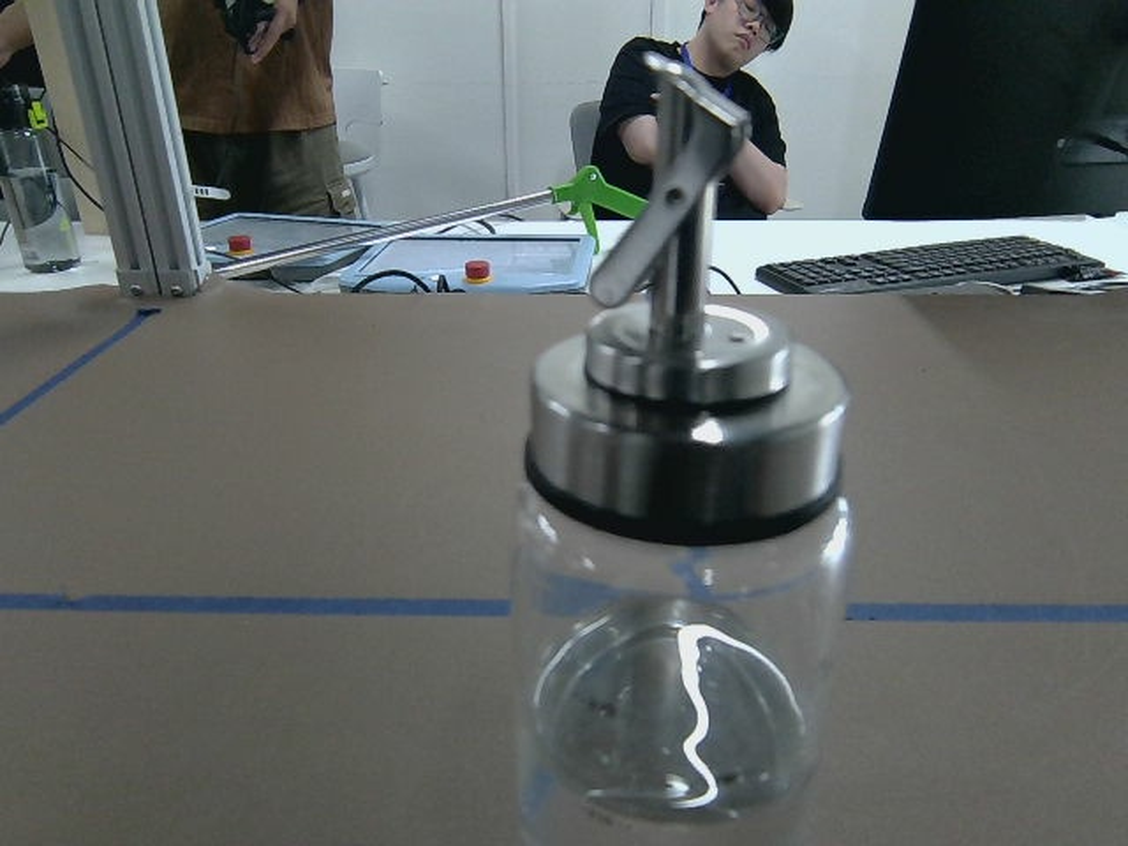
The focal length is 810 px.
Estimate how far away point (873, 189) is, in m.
0.754
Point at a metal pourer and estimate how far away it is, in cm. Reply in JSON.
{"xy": [688, 427], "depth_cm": 11.4}
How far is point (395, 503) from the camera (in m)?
0.402
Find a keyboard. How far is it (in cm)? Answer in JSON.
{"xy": [1016, 259], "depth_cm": 107.2}
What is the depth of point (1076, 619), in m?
0.324
